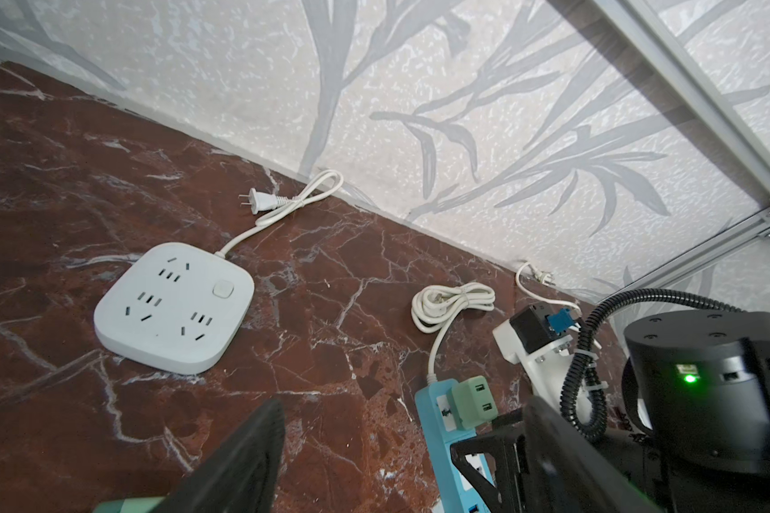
**If the image were flipped so that up becomes down, which side of the white square socket block located at x=168, y=316 would the green plug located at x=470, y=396 be on, left or right?**
right

**Someone named the side of the white square socket block located at x=168, y=316 that the green plug is on and got it right. Which side did they name, right or left?**
right

**Trimming the picture strip by strip from its bottom, does the green plug survive longer than the white square socket block located at x=168, y=316?**
no

